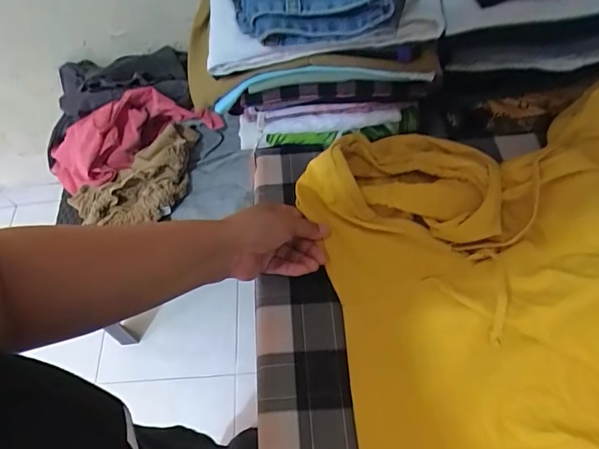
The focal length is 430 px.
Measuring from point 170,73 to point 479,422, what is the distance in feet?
3.295

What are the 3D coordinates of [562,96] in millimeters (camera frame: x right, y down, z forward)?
(331, -160, 544)

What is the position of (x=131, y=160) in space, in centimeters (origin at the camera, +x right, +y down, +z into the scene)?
(-39.9, -15.2, 102.4)

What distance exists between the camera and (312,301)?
449 millimetres

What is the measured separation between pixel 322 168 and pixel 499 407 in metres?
0.290

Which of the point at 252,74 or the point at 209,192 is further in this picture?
the point at 209,192

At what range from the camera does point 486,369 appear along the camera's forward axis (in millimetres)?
401

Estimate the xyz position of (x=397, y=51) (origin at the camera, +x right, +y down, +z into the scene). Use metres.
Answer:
(0.101, -0.178, 0.447)

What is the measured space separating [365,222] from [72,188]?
813mm

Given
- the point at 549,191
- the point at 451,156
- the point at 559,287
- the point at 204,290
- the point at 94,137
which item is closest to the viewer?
the point at 559,287

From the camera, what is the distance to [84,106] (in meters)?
1.048

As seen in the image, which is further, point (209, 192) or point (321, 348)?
point (209, 192)

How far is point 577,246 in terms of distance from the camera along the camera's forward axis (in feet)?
1.380

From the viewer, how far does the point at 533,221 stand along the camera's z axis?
44.2 centimetres

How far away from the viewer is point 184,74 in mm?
1137

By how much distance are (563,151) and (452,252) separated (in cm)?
15.2

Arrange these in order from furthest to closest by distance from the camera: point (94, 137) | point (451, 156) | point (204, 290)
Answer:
point (204, 290)
point (94, 137)
point (451, 156)

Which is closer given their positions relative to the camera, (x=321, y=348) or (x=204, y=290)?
(x=321, y=348)

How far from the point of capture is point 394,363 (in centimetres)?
40.5

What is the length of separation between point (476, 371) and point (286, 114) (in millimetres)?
343

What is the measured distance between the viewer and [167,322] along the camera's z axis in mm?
1396

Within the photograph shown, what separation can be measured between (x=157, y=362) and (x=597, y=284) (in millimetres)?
1324

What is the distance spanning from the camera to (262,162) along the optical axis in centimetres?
54.5
